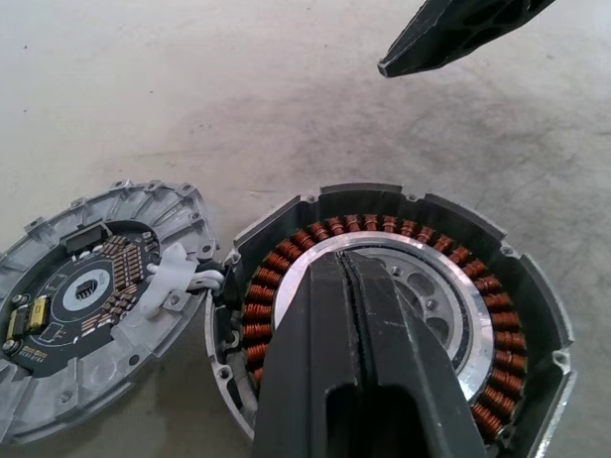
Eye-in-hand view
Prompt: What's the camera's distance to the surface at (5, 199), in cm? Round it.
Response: I'd say 15 centimeters.

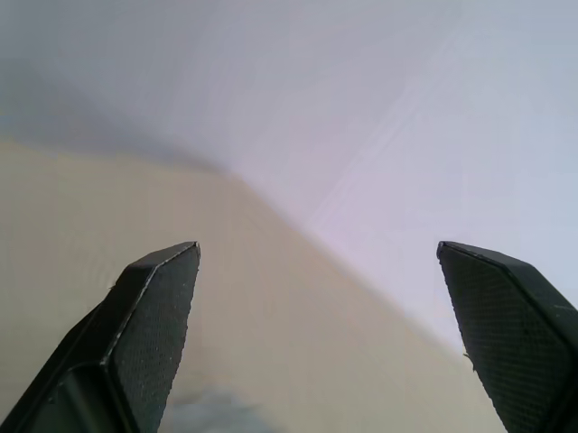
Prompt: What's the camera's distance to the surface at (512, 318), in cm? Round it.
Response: I'd say 7 centimeters.

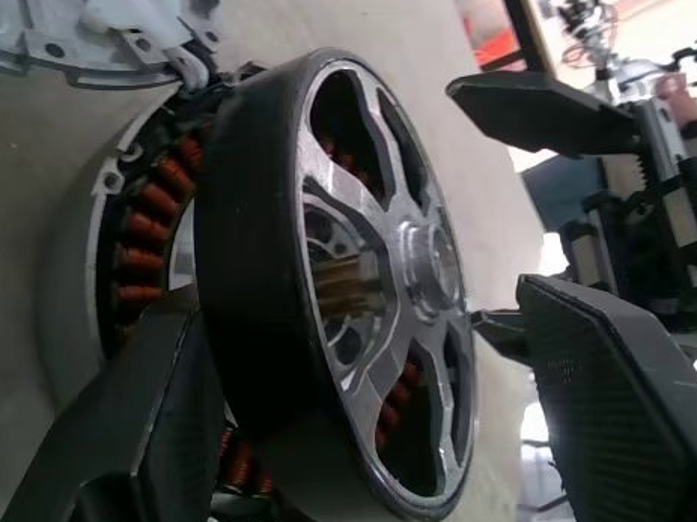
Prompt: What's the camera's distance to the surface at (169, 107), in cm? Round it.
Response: I'd say 13 centimeters.

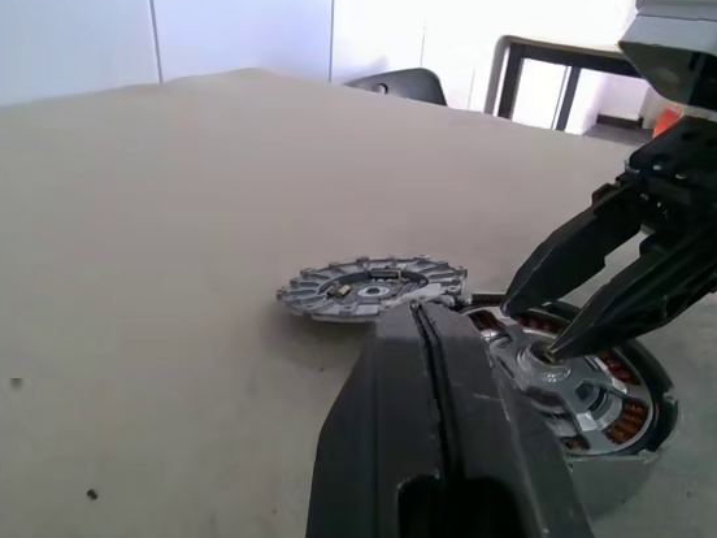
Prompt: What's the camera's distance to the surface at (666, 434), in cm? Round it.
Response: I'd say 17 centimeters.

